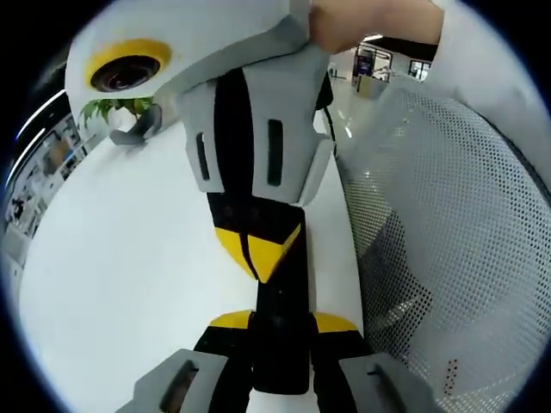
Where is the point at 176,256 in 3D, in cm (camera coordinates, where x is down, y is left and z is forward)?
(3.4, 10.7, 15.4)

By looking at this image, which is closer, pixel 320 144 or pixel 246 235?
pixel 320 144

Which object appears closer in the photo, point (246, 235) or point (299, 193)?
point (299, 193)

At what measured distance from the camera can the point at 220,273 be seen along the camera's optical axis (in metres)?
0.146

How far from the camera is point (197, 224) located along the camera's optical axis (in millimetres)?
178

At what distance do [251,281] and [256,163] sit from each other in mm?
104

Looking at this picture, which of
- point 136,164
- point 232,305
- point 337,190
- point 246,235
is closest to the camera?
point 246,235

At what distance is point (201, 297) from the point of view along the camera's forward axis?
131mm

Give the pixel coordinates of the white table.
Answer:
(129, 258)

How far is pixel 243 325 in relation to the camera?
80 millimetres

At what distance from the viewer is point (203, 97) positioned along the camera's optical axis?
6.3 cm

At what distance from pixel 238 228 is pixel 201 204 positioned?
128 mm

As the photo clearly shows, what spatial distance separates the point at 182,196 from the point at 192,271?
0.356ft

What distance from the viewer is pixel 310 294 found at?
0.444ft

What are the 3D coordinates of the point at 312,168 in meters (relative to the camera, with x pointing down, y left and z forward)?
(-0.020, -0.010, 0.065)

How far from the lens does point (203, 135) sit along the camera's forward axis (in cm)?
7.5

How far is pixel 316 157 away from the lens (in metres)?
0.063

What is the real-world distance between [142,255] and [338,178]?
0.255m

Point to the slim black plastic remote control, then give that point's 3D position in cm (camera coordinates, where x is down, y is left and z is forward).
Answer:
[280,370], at (8.2, 0.3, 7.6)
